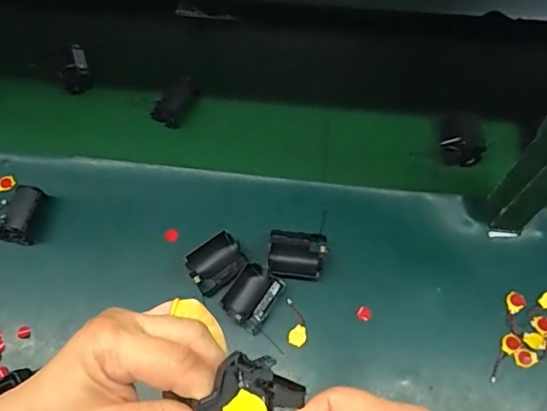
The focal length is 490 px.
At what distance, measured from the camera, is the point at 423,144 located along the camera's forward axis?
0.711m

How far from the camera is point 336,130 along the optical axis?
0.726 m

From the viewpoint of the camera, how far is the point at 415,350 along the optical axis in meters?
0.580

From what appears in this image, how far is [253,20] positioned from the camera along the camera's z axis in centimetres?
83.0

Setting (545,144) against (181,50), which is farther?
(181,50)

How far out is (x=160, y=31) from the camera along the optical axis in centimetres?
83.1

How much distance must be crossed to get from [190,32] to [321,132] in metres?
0.303

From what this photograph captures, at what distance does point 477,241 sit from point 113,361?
52.9 centimetres

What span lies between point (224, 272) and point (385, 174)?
0.279 m

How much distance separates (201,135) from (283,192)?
15.3 cm

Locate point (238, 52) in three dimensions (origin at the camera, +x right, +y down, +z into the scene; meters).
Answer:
(-0.059, -0.260, 0.835)

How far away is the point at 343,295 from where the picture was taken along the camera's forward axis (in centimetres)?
61.1

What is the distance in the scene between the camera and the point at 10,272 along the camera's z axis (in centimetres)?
64.3

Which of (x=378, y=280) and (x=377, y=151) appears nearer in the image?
(x=378, y=280)

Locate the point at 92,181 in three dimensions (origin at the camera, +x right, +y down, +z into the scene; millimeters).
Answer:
(-251, -34, 678)

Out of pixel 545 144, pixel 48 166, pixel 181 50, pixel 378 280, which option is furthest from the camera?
pixel 181 50

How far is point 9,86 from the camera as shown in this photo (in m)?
0.755

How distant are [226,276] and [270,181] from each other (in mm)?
143

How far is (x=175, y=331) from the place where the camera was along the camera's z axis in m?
0.250

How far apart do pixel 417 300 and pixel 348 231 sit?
0.394 feet

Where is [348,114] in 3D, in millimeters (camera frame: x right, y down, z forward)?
(109, -133, 725)

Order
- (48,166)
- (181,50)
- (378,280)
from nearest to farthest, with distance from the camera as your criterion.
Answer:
(378,280) < (48,166) < (181,50)

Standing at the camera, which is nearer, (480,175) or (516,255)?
(516,255)
